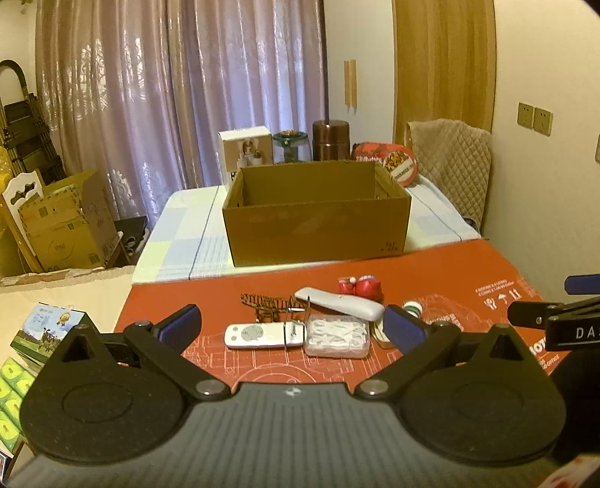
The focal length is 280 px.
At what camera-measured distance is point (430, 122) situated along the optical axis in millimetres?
810

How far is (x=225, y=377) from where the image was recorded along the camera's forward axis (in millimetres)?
327

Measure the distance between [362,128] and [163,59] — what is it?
3.768 ft

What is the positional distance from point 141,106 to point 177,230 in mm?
1184

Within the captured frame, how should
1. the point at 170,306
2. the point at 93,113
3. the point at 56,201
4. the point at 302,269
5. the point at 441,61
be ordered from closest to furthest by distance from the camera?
1. the point at 170,306
2. the point at 302,269
3. the point at 441,61
4. the point at 56,201
5. the point at 93,113

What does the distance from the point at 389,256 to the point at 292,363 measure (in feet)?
0.968

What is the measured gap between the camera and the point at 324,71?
1.384 metres

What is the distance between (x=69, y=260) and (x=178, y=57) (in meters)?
1.166

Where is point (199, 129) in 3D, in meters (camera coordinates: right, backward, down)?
(-0.542, -1.476, -0.630)

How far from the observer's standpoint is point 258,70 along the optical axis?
135.8 centimetres

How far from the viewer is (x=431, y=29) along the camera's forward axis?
65.6cm

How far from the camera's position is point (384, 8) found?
660 mm

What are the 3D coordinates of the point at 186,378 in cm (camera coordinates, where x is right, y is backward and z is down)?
(-2.8, -6.2, 3.6)

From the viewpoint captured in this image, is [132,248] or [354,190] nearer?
[354,190]

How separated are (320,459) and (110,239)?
1.433 m

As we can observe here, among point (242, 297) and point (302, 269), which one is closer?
point (242, 297)

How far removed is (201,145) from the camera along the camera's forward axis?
1.529 m

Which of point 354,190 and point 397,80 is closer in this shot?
point 354,190

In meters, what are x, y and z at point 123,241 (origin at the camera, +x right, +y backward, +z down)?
(-0.992, -1.424, 0.017)

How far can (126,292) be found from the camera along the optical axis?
841mm

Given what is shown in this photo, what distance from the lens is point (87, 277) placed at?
918mm

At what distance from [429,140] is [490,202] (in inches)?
17.79

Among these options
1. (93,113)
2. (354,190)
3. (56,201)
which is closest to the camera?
(354,190)
